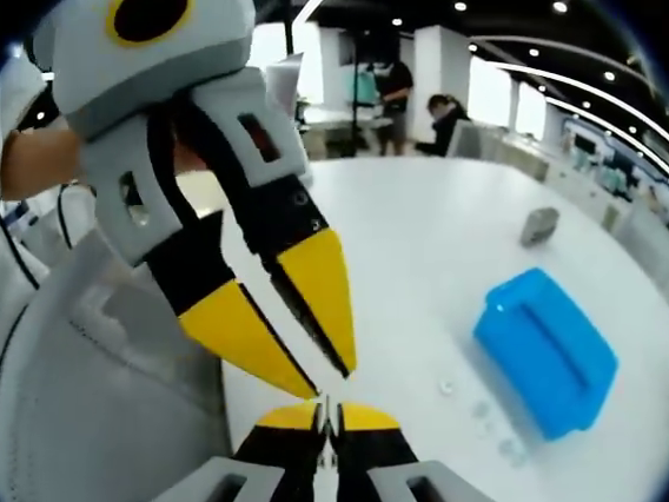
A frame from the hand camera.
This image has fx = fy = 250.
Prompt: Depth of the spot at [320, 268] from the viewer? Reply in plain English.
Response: As far as I can tell, the spot at [320, 268] is 7.4 cm from the camera.

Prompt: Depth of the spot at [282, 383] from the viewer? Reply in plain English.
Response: As far as I can tell, the spot at [282, 383] is 6.7 cm from the camera.

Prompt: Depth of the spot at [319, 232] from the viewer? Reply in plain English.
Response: As far as I can tell, the spot at [319, 232] is 7.4 cm from the camera.

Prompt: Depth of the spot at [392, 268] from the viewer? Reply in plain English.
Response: As far as I can tell, the spot at [392, 268] is 31.2 cm from the camera.

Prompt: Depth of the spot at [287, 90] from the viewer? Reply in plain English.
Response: As far as I can tell, the spot at [287, 90] is 63.0 cm from the camera.

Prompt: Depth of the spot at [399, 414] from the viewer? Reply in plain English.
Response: As far as I can tell, the spot at [399, 414] is 16.3 cm from the camera.

